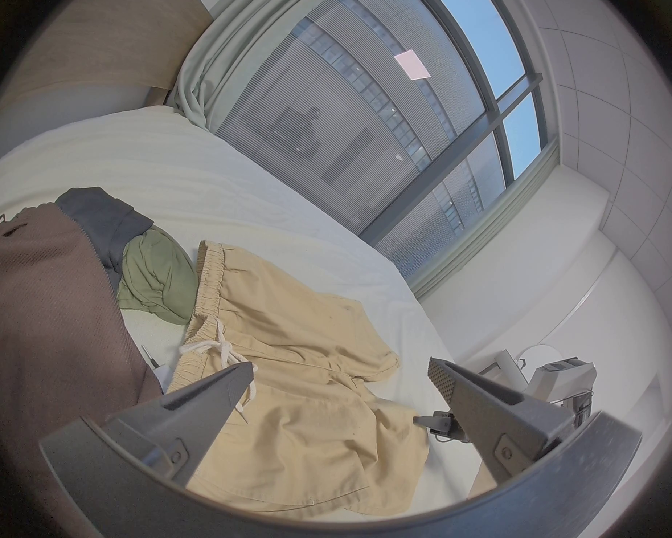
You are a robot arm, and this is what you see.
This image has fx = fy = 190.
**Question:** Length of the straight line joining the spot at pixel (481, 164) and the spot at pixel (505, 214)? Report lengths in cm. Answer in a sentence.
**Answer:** The segment joining the spot at pixel (481, 164) and the spot at pixel (505, 214) has a length of 62.2cm.

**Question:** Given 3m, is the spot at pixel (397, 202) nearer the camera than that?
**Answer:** yes

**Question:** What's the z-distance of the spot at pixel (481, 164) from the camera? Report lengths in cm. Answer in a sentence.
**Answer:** The range from the camera to the spot at pixel (481, 164) is 127.5cm.

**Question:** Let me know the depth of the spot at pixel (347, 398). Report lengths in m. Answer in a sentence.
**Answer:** The z-distance from the camera to the spot at pixel (347, 398) is 0.250m.

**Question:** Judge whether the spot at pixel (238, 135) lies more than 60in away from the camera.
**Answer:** no

